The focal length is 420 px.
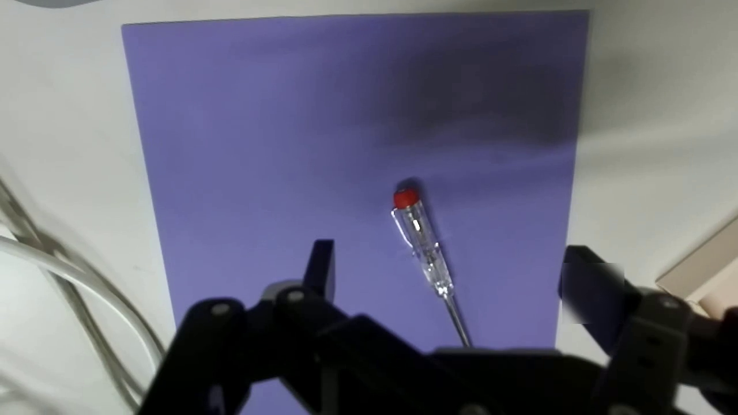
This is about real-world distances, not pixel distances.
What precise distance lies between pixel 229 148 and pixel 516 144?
17.3 centimetres

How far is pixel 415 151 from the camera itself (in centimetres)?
25.5

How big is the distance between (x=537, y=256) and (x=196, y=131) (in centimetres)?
22.7

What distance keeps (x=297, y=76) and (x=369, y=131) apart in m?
0.052

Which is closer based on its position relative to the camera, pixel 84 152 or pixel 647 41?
pixel 647 41

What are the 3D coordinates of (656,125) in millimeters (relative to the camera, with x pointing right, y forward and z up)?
(166, 247, 49)

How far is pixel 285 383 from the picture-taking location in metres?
0.117

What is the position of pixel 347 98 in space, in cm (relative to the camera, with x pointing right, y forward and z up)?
(-1.4, 24.7, 6.5)

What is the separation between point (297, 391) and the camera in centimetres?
11.2

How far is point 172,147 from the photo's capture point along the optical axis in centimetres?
25.8

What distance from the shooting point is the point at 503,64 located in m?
0.239

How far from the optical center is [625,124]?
0.811ft

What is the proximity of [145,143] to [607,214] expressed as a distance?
288 millimetres

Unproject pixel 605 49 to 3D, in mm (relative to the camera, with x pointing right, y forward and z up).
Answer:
(130, 236, 89)

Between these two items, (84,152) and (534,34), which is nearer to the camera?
(534,34)

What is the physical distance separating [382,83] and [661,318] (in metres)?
0.182

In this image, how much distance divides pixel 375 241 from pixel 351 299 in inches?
1.77

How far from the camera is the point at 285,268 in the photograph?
0.918 feet

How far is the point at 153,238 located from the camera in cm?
27.6

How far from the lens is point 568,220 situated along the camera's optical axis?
10.45 inches
